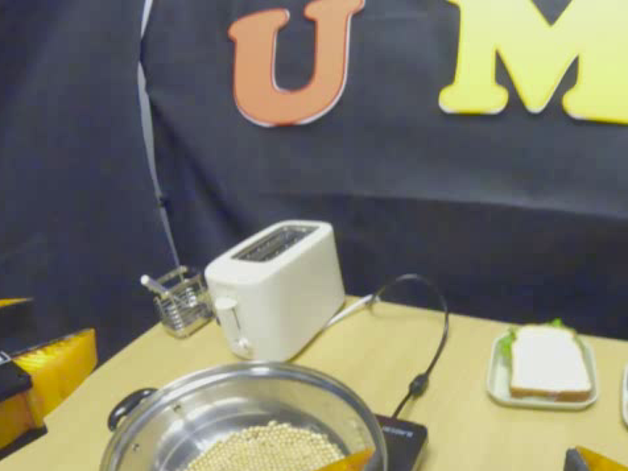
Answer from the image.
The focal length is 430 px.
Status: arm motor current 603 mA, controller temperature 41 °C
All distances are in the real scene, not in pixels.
[request] What distance is there between the spot at (561, 263) and the spot at (596, 286)? No need to be exact. Reply in plain English.
[reply] Close to 8cm.
[request] Measure how far the black induction cooktop at (403, 436) and the white tray at (499, 383) are from each other. No need to be exact. Reply in plain English.
[reply] Around 19cm.
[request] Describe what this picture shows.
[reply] A white toaster, a small wire basket, a metal pot holding small pale beads and a sandwich on a white dish sit on a table in front of a dark cloth with large colourful letters.
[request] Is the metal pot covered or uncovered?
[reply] Uncovered
[request] Report the depth difference of the white tray at (499, 383) with respect to the black induction cooktop at (403, 436). No need to be exact. Reply in plain English.
[reply] I'd say 10cm.
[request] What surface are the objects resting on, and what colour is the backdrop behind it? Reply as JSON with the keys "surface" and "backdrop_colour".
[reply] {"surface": "light wooden table", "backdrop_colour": "dark blue"}
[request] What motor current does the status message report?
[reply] 603 mA
